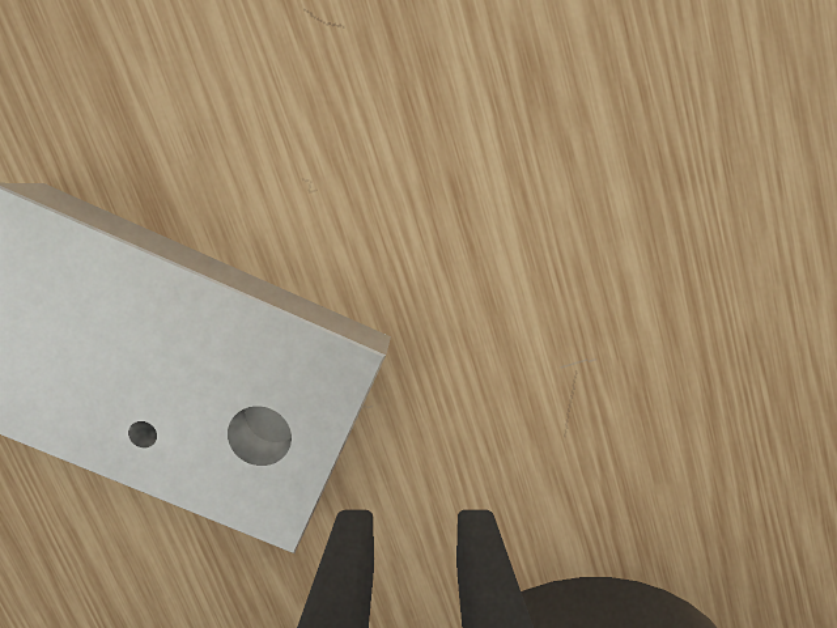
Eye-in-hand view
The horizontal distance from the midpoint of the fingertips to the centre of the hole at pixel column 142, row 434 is 0.065 meters.
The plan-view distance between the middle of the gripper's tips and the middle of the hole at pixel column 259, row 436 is 0.038 meters.
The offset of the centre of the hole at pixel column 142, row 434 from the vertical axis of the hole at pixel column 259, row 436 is 0.028 meters.
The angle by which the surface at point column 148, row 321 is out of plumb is 90°.
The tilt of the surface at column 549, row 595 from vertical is 0°.
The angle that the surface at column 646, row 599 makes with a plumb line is 0°.
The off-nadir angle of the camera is 13°.
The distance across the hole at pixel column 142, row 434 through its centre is 0.007 meters.
